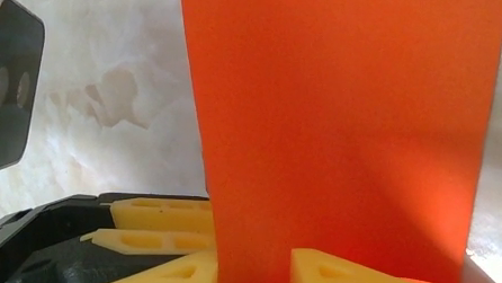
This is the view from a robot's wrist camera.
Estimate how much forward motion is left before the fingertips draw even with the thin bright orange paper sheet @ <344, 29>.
About 0.046m.
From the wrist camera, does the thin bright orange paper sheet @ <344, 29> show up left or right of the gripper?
Right.
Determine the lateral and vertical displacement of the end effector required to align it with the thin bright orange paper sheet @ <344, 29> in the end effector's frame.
0.023m right and 0.038m up.
